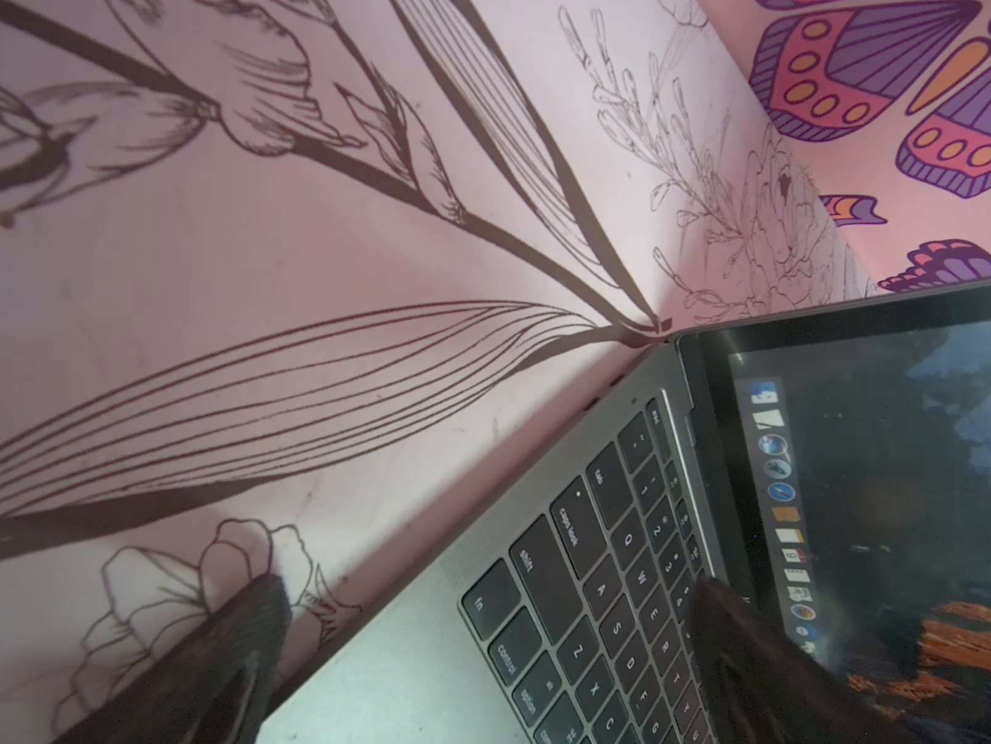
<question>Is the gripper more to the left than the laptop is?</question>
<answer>yes</answer>
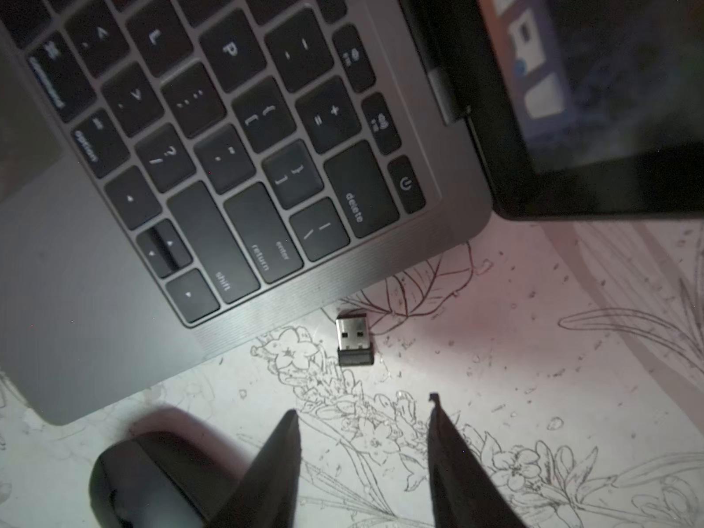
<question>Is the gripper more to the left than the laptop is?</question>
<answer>no</answer>
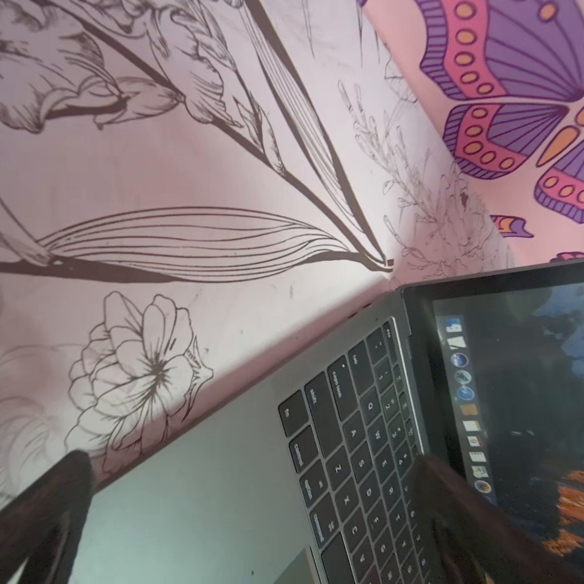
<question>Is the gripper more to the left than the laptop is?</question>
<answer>yes</answer>
